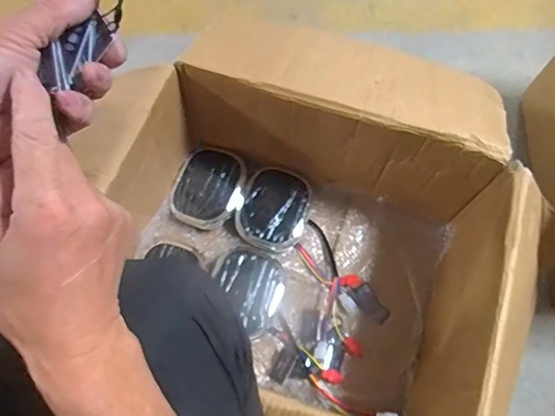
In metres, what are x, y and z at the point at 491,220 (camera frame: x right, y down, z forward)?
(0.278, 0.017, 0.619)

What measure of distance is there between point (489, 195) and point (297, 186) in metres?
0.284

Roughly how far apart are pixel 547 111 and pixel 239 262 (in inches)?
22.54

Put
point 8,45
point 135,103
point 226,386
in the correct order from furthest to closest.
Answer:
point 135,103, point 226,386, point 8,45

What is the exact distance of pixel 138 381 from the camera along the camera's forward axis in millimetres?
278

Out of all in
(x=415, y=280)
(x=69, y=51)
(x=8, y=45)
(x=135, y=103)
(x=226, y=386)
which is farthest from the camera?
(x=415, y=280)

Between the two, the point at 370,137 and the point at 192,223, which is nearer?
the point at 370,137

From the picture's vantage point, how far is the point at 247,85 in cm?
61.0

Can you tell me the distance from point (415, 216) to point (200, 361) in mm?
536

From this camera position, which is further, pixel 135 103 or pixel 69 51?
pixel 135 103

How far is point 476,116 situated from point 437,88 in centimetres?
6.8

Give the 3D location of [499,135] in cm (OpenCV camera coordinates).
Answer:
(28.6, -9.3, 61.2)

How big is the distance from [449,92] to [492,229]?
0.197m

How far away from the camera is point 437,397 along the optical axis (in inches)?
23.97

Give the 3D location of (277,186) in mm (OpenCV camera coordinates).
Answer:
(1, -34, 771)

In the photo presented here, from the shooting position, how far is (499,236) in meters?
0.575

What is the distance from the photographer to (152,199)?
0.698m

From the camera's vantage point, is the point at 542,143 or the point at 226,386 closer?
the point at 226,386

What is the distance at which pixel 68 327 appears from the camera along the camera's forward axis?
25.2 centimetres

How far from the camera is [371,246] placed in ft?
2.537

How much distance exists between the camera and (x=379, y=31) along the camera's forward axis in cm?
96.7

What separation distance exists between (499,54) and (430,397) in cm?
67.5

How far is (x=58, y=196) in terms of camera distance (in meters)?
0.234
